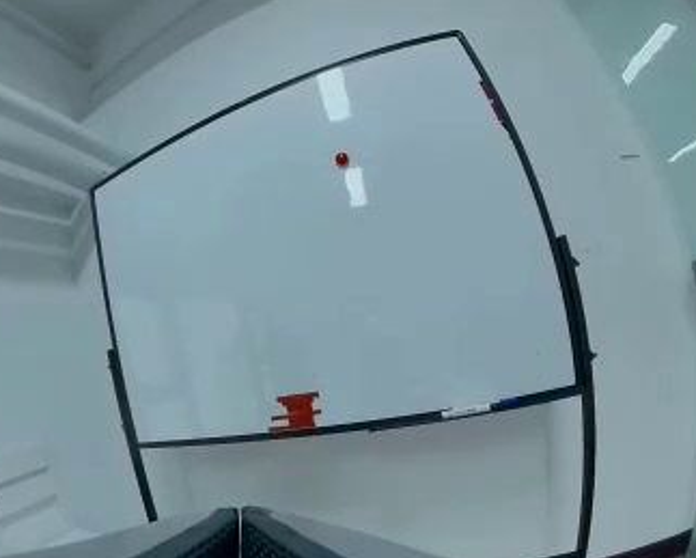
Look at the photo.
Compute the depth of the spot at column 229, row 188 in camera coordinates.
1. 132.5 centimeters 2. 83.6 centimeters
2

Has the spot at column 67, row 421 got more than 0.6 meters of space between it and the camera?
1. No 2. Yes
2

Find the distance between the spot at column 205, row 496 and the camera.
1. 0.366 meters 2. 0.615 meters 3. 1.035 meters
3

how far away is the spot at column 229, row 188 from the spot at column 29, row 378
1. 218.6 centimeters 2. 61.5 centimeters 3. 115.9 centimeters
3

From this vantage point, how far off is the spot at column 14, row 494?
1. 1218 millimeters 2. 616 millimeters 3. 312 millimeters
2

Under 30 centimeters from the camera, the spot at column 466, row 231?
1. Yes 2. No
2

